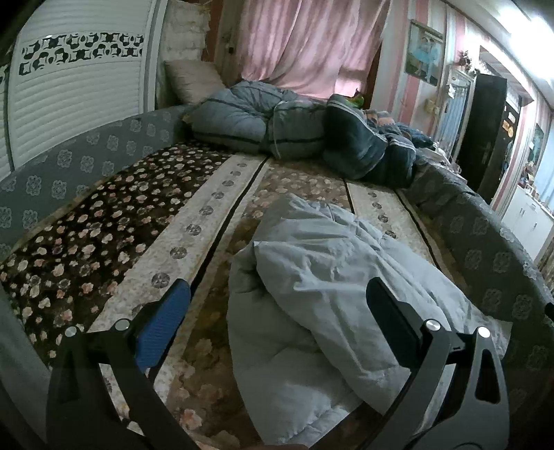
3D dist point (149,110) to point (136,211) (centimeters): 104.1
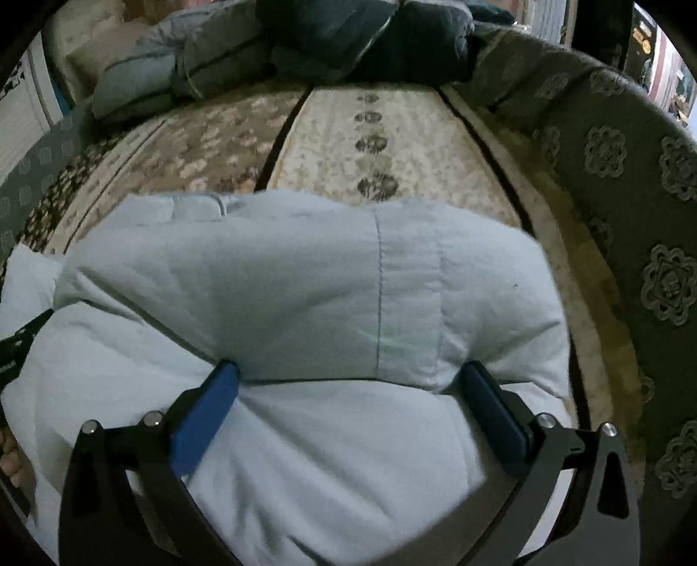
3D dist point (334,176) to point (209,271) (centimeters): 23.5
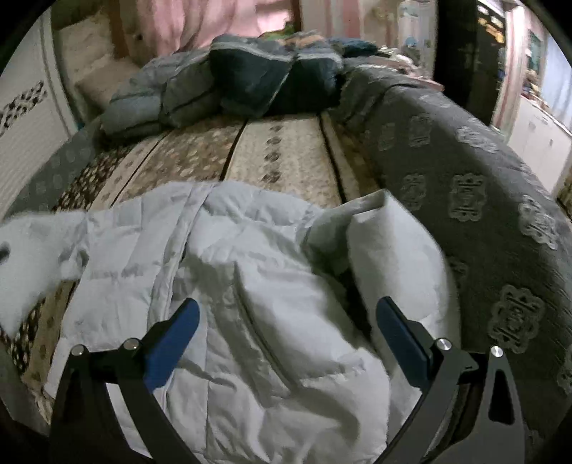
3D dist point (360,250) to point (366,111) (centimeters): 50.4
